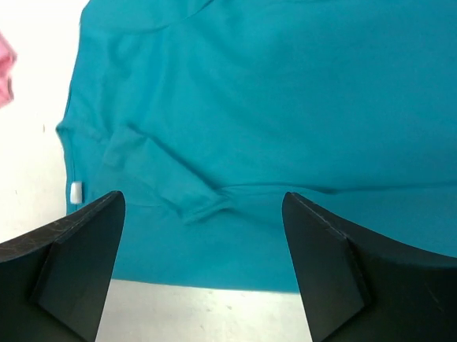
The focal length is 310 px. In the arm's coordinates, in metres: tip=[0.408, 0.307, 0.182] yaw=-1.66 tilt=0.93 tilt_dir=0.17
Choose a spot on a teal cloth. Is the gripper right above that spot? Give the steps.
Teal cloth: pixel (214, 104)
Spot straight below the gripper: (253, 176)
Error right in the picture ≈ -0.040 m
Error up in the picture ≈ 0.073 m
Picture right, in the arm's axes = (cos(yaw), sin(yaw)) = (cos(-1.66), sin(-1.66)) = (-0.089, -0.996)
Picture up, in the arm's axes = (-sin(yaw), cos(yaw)) = (0.996, -0.089)
Move = error right × picture right + error up × picture up = -0.040 × (-0.089, -0.996) + 0.073 × (0.996, -0.089) = (0.076, 0.033) m
Target = tip + move = (0.408, 0.307) + (0.076, 0.033) = (0.484, 0.340) m
Length of the move = √(0.076² + 0.033²) = 0.083 m
Lined up (within 0.02 m)? 0.083 ≥ 0.02, so no
